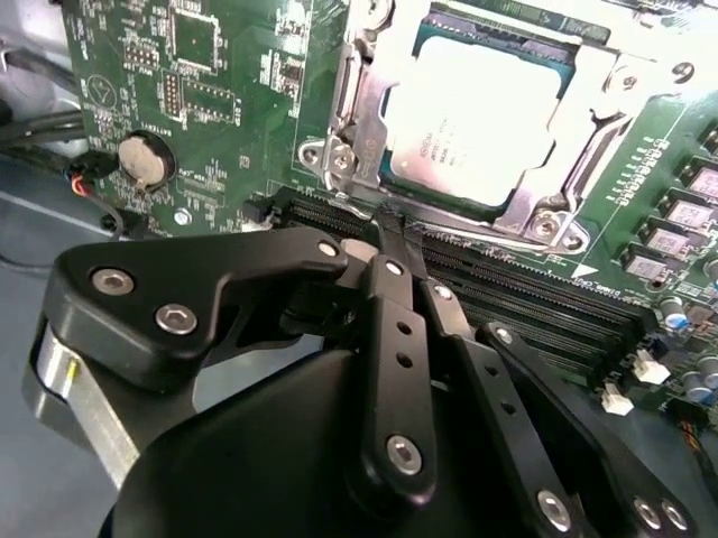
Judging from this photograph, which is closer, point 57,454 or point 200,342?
point 200,342

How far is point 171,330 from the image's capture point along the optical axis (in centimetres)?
6.9

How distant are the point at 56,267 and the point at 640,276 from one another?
16.3cm

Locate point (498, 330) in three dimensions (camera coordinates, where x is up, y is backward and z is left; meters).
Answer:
(-0.017, -0.121, -0.039)

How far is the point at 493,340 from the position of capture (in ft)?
0.377

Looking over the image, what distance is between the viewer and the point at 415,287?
12.6 cm

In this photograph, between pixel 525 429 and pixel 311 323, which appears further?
pixel 311 323

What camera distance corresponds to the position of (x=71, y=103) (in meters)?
0.193

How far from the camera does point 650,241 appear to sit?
0.134 m

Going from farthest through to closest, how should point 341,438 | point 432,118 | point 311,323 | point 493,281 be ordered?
point 493,281 → point 432,118 → point 311,323 → point 341,438

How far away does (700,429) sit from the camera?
170 millimetres

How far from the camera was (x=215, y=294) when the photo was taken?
0.261ft

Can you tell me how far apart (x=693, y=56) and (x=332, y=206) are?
112 millimetres

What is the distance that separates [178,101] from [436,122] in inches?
3.68

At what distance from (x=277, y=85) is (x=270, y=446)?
0.119 m

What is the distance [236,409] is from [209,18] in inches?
4.99

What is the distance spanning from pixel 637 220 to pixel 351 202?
0.308 feet

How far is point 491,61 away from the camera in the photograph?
11.7 cm

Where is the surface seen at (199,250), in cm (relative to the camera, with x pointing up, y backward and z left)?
(0.3, -8.8, 3.1)

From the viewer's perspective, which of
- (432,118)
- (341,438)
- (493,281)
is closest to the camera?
(341,438)

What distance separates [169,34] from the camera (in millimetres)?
145

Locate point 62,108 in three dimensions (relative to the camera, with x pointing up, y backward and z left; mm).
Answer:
(70, -195, 131)

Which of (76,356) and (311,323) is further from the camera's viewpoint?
(311,323)
